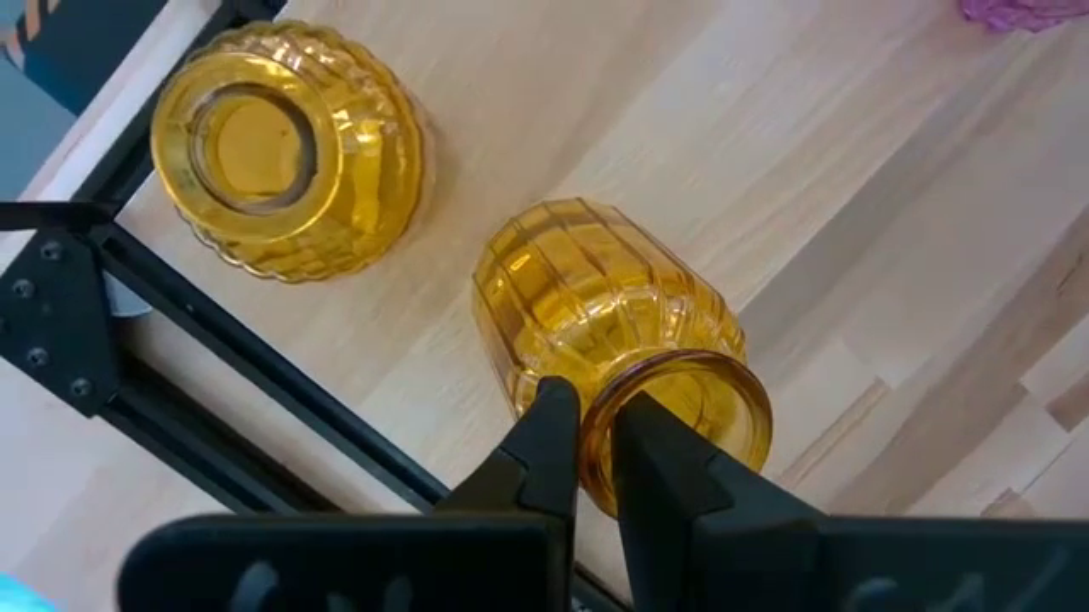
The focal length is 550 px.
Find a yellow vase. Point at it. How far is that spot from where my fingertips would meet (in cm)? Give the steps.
Where the fingertips would meet: pixel (598, 407), depth ≈ 11.0 cm
Yellow vase: pixel (599, 327), depth ≈ 10.9 cm
Forward = object depth - fingertip depth = 10.9 - 11.0 = -0.1 cm
Right of the fingertips ≈ 0.0 cm
Down from the fingertips ≈ -1.6 cm
Distance = √(forward² + right² + down²) = √((-0.1)² + 0.0² + (-1.6)²) = 1.6 cm
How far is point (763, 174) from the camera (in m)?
0.209
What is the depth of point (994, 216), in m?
0.262
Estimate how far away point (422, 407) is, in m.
0.216
